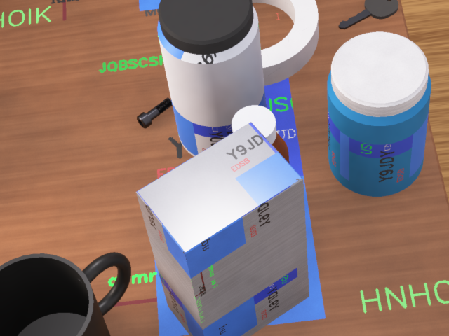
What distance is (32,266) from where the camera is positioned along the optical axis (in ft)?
2.550

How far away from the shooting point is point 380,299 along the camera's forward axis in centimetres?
82.6

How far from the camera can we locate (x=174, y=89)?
84.1 cm

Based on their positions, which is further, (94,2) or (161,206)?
(94,2)

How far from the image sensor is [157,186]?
70.6 cm

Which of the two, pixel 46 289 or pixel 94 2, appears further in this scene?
pixel 94 2

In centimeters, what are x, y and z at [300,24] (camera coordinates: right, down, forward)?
(6.4, -12.1, 94.8)

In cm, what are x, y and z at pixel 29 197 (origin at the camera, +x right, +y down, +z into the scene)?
(-15.6, 2.4, 90.2)

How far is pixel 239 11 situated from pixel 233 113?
88mm

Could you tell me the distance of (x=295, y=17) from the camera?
953 millimetres

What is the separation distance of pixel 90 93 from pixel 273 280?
0.896 feet

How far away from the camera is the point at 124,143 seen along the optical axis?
92.4cm

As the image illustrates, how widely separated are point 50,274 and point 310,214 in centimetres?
20.9

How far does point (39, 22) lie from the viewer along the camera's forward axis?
100.7 cm

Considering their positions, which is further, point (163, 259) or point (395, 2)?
point (395, 2)

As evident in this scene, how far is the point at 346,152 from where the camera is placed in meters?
0.834

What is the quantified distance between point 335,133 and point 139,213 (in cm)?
17.0
